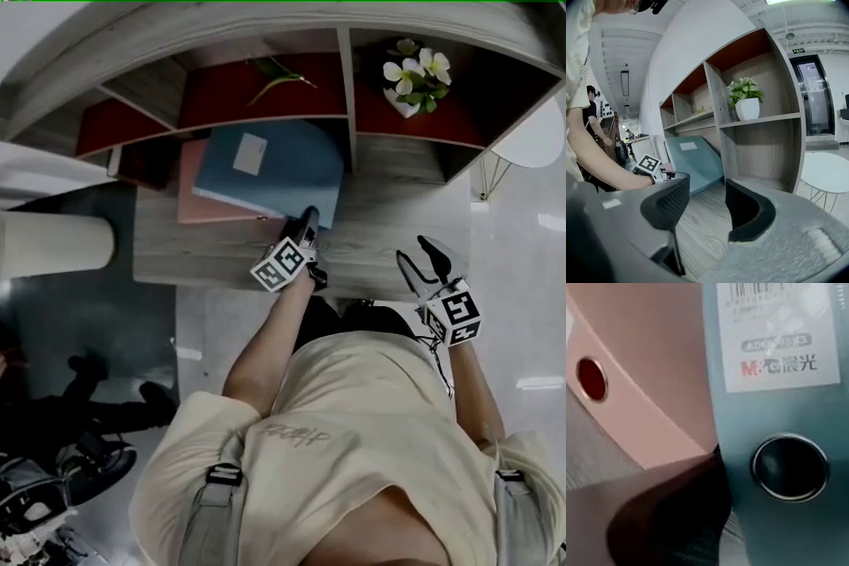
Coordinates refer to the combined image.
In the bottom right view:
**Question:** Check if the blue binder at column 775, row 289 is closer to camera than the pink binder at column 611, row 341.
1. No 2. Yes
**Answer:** 2

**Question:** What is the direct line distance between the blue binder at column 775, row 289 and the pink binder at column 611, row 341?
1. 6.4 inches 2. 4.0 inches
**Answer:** 2

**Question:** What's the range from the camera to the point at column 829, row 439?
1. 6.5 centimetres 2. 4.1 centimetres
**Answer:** 1

